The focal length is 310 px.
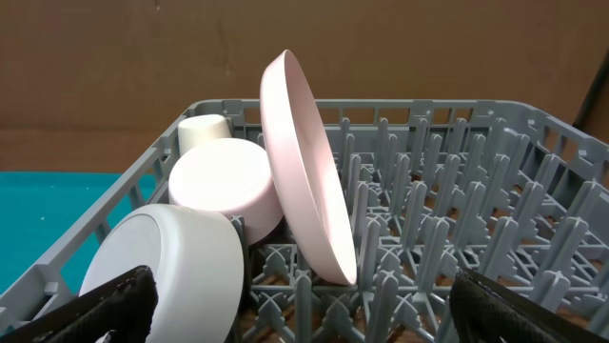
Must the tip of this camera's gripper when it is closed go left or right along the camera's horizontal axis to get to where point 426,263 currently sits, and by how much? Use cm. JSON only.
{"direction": "right", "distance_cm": 10.4}

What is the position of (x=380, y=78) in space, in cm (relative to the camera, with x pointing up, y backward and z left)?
(16.5, -55.6, -14.1)

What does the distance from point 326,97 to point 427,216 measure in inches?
12.56

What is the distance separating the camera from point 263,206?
0.901 feet

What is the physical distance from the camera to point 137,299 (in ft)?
0.28

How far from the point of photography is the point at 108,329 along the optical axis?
0.241 ft

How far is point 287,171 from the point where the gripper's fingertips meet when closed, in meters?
0.08

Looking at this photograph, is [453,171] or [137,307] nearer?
[137,307]

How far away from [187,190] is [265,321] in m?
0.13

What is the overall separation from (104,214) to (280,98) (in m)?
0.18

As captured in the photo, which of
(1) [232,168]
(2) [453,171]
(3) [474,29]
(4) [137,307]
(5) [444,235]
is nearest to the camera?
(4) [137,307]

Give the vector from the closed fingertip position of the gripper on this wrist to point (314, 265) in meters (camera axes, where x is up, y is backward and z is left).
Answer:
(-0.024, -0.095, -0.008)

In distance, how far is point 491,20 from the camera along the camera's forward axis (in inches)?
19.72

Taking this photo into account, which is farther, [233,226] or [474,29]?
[474,29]

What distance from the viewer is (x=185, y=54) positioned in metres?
0.55

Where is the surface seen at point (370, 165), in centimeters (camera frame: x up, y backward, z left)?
(0.7, -46.3, -10.3)

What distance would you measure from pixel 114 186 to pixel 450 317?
29.0cm

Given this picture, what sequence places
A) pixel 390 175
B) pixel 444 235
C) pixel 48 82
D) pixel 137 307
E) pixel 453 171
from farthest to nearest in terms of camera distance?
pixel 48 82 → pixel 390 175 → pixel 453 171 → pixel 444 235 → pixel 137 307

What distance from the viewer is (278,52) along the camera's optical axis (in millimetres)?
542

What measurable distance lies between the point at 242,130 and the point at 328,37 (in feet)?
0.72

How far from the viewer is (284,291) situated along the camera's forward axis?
25.8 cm

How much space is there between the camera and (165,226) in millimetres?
188

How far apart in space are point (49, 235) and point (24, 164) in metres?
0.25

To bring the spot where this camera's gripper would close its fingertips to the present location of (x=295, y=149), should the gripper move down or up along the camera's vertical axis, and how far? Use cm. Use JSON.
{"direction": "up", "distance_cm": 4.6}

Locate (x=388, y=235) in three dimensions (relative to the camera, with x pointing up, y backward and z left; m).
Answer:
(-0.071, -0.333, -0.094)

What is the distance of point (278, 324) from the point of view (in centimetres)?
24.9
